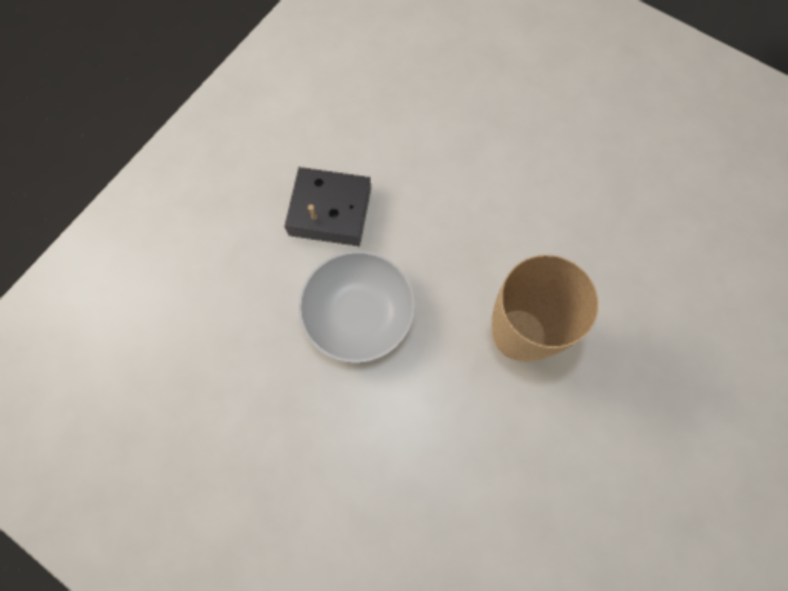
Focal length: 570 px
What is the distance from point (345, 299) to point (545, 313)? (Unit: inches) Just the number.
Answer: 9.7
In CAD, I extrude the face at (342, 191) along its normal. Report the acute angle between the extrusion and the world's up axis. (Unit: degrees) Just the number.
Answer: 0
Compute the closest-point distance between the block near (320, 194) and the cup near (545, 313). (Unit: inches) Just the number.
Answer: 7.5
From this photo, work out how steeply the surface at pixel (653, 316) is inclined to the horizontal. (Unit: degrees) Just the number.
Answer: 0
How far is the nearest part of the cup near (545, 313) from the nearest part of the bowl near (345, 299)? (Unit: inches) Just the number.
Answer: 3.6
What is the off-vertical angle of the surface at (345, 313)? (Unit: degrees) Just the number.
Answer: 90
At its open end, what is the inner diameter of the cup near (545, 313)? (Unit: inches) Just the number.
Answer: 3.7
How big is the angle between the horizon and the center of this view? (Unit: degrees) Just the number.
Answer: 73
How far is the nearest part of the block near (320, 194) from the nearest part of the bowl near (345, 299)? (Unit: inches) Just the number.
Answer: 0.8
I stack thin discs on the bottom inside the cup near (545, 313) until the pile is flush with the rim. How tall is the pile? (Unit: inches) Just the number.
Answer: 5.8
